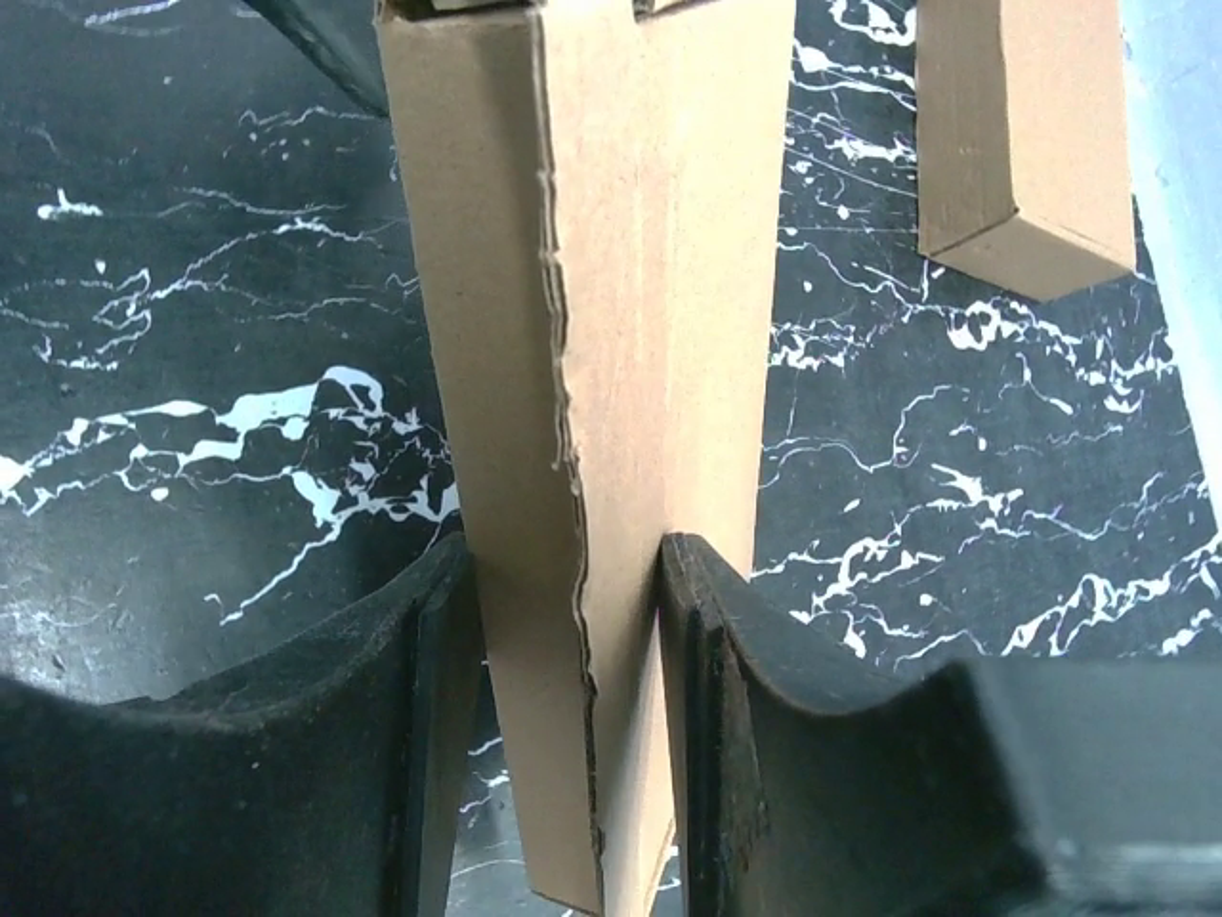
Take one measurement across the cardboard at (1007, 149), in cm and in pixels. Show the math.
Actual size ≈ 10.6 cm
Edge pixels: (919, 151), (1125, 147)
Size in pixels = √((1125 - 919)² + (151 - 147)²) = 206 px
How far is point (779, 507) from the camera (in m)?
0.32
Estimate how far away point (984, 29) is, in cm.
36.8
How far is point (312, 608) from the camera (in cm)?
23.8
